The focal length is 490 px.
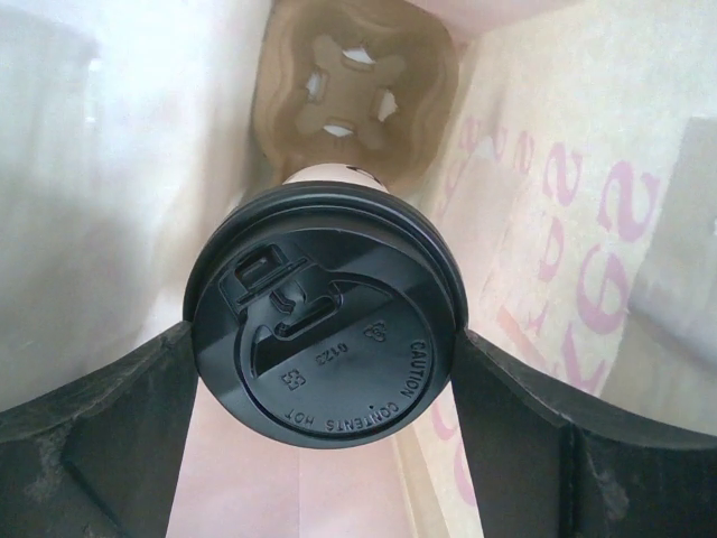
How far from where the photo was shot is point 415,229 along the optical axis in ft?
0.446

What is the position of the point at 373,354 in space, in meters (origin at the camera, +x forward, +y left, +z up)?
(0.139, -0.004, -0.025)

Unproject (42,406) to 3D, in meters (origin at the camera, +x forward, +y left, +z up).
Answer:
(0.081, 0.055, -0.024)

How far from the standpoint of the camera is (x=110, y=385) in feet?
0.299

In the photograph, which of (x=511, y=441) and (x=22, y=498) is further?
(x=511, y=441)

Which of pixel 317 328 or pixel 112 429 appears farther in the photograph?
pixel 317 328

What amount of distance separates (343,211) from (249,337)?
45 millimetres

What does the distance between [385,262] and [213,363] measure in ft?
0.190

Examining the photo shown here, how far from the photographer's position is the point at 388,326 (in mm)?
136

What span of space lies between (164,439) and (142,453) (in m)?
0.013

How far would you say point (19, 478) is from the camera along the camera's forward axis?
5.9 centimetres

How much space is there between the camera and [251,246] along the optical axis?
128 millimetres

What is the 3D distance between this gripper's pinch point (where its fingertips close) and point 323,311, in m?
0.015

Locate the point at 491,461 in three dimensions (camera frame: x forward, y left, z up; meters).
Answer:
(0.110, -0.030, -0.043)

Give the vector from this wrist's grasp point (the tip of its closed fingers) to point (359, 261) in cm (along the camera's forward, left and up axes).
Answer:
(-1.8, -1.0, 2.2)

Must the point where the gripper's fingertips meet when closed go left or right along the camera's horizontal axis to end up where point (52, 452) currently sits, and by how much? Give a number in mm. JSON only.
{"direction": "left", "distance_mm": 33}

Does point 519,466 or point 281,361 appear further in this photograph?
point 281,361

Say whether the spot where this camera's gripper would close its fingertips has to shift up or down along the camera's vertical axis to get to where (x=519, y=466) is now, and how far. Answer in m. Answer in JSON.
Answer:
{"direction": "down", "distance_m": 0.018}

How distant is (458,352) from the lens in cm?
13.6

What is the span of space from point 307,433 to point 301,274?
53 millimetres

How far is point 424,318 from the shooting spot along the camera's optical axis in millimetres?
134

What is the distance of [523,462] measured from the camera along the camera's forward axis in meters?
0.092

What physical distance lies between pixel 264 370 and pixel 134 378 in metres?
0.049

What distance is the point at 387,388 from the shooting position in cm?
14.2

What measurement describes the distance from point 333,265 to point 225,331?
0.036 metres

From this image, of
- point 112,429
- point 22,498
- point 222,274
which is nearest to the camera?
point 22,498

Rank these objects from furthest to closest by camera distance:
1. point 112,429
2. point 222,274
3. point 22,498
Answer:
point 222,274
point 112,429
point 22,498
